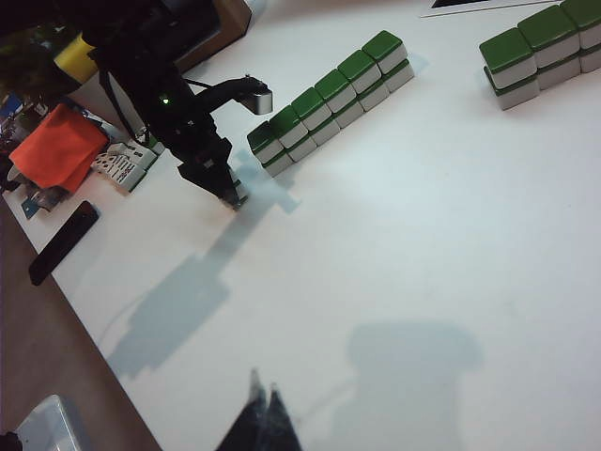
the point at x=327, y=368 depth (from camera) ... 12.9 inches
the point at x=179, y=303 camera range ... 18.7 inches
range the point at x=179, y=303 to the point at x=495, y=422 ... 13.3 inches
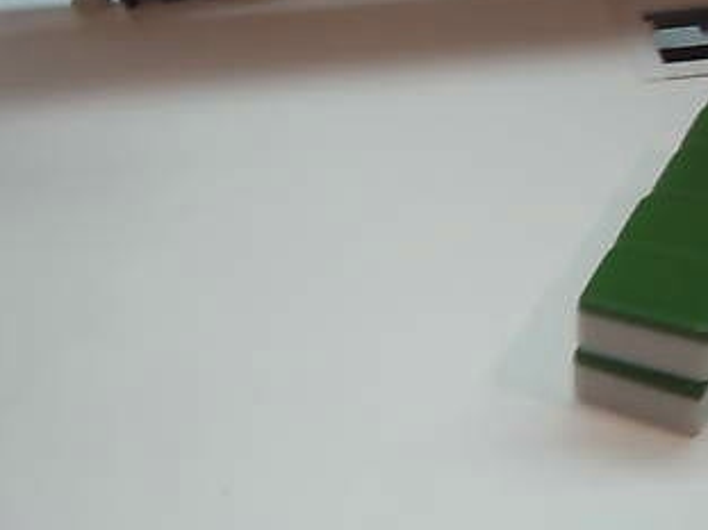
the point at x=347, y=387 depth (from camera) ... 14.5 inches
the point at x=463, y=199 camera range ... 18.0 inches
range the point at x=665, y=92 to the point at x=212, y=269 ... 9.5 inches
